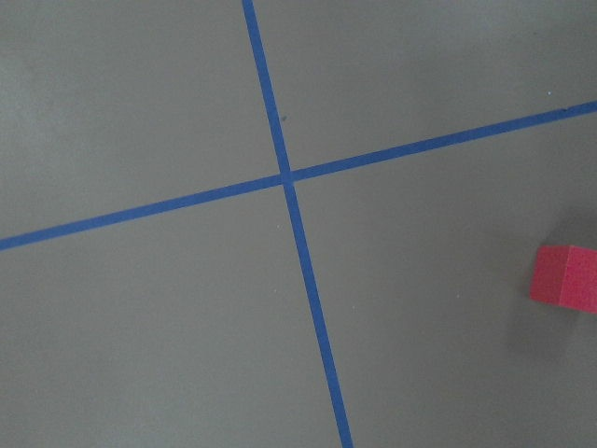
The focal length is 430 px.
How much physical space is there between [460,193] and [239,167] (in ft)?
0.691

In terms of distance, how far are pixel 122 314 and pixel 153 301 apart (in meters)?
0.032

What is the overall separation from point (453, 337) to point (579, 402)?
131mm

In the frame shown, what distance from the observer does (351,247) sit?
40.8cm

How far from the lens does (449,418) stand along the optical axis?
0.401m

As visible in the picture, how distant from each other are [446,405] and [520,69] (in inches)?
12.77

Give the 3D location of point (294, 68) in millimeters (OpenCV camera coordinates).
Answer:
(-4, -151, 416)

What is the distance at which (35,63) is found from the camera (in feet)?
1.381

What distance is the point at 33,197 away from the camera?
416 millimetres

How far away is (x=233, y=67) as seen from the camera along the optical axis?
16.43 inches

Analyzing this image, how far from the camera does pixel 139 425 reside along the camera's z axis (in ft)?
1.334

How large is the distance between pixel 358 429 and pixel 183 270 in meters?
0.222

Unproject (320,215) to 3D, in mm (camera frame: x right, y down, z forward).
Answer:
(21, -10, 410)

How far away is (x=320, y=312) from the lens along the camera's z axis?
16.01 inches

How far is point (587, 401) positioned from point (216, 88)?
0.456m

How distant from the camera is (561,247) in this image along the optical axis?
0.374m

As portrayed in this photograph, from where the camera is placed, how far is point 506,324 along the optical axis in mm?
403

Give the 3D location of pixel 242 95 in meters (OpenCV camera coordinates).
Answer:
(-0.054, -0.125, 0.416)
